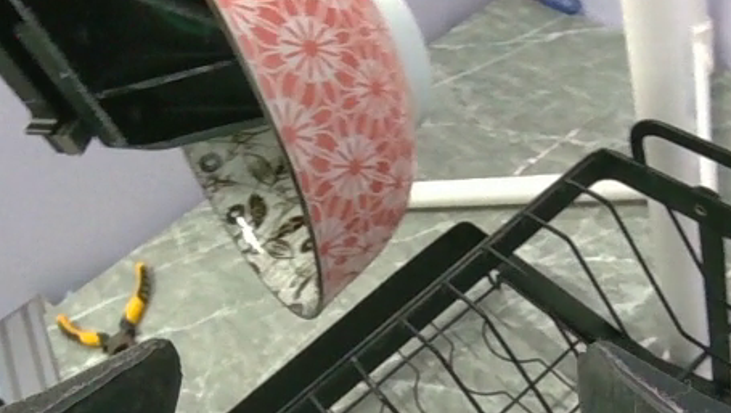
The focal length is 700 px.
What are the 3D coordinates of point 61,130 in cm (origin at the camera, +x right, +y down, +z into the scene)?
(-9.1, -2.2, 21.7)

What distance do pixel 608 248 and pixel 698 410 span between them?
50.6cm

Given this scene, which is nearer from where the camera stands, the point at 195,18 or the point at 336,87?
the point at 336,87

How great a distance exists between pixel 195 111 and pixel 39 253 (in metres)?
0.68

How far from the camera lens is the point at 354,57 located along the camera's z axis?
14.9 cm

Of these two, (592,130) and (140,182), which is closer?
(592,130)

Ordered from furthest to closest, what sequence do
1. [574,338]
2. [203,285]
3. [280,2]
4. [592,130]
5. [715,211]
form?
[203,285]
[592,130]
[574,338]
[715,211]
[280,2]

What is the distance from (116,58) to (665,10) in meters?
0.19

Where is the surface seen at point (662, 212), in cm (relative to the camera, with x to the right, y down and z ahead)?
(14.3, 0.3, 32.9)

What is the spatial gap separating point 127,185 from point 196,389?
0.946 ft

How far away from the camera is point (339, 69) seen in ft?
0.48

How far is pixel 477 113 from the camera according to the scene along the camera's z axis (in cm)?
76.8

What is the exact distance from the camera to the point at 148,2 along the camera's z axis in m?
0.19

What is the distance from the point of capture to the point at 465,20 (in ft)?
3.01

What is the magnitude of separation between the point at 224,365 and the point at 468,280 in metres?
0.41

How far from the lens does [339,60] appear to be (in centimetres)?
14.7

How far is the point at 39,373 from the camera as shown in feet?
2.40

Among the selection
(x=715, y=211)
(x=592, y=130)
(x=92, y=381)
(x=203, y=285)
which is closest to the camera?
(x=92, y=381)

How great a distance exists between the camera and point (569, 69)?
0.76 metres

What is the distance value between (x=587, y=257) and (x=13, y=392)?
591 mm

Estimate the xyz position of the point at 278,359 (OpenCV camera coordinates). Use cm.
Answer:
(-7.8, 13.9, 62.7)

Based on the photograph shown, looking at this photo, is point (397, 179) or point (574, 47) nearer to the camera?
point (397, 179)

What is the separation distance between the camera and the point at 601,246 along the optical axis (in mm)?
579
